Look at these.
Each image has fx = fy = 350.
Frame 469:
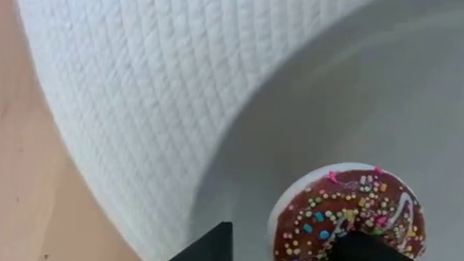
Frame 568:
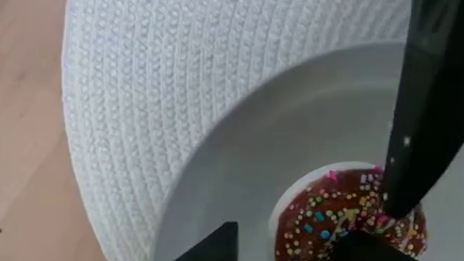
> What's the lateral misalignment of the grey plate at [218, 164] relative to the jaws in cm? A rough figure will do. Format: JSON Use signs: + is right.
{"right_cm": -2}
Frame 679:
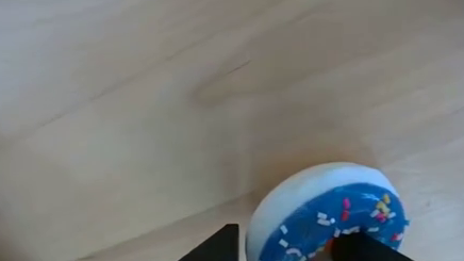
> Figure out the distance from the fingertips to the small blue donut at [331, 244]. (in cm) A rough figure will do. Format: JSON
{"estimate_cm": 2}
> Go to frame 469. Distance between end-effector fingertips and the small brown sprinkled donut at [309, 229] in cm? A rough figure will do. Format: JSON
{"estimate_cm": 2}
